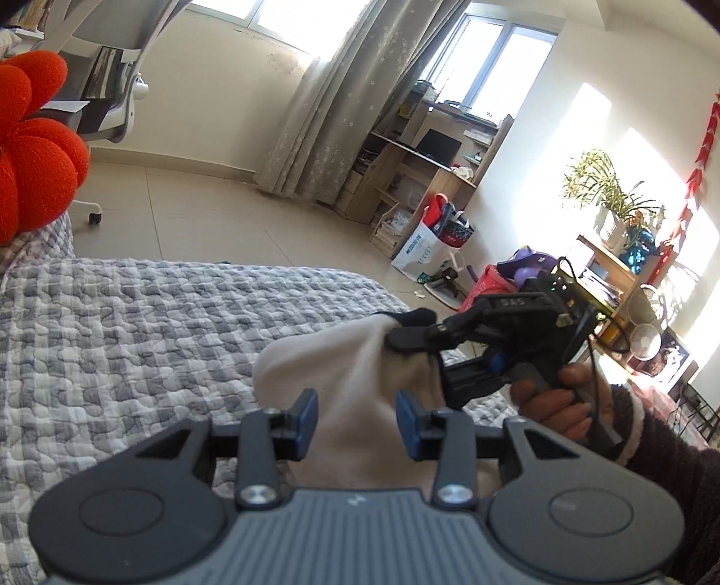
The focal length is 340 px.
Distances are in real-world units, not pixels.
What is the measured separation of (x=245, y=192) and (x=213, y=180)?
248 mm

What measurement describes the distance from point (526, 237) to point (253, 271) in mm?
1784

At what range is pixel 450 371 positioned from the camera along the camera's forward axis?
0.923ft

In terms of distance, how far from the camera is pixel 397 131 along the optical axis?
254.0 centimetres

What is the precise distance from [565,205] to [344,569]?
1882mm

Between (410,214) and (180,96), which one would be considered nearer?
(180,96)

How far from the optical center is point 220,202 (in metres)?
1.757

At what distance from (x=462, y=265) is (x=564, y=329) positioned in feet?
6.234

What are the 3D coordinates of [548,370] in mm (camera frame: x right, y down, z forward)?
(158, 44, 241)

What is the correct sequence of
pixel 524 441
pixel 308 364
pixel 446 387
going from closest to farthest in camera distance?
pixel 524 441 < pixel 308 364 < pixel 446 387

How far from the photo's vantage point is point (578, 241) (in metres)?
1.388

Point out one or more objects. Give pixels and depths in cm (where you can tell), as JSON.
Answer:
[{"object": "white office chair", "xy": [104, 90]}, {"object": "desk", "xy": [418, 179], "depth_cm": 235.8}, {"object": "grey checked quilt", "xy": [134, 338], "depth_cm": 27.9}, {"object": "plant shelf", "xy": [603, 251], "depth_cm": 127.5}, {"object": "beige fleece garment", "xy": [341, 360], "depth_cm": 19.8}]

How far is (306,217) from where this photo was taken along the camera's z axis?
2179 millimetres

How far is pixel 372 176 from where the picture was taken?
8.088 feet

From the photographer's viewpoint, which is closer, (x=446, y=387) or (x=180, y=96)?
(x=446, y=387)

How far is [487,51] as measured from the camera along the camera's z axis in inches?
78.32

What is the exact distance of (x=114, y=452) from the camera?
183mm

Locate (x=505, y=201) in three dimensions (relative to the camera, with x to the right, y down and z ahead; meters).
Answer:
(0.948, -0.729, 1.889)
